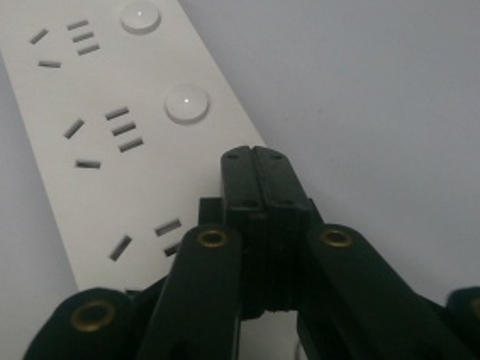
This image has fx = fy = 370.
What's the camera depth reading for the round white button at (141, 14)?
A) 13.8 cm B) 26.9 cm C) 52.2 cm D) 101.4 cm
Answer: A
Would you mind estimating how wide the round white button at (141, 14) is?
A) 8.5 cm B) 1.5 cm C) 4.7 cm D) 2.6 cm
Answer: B
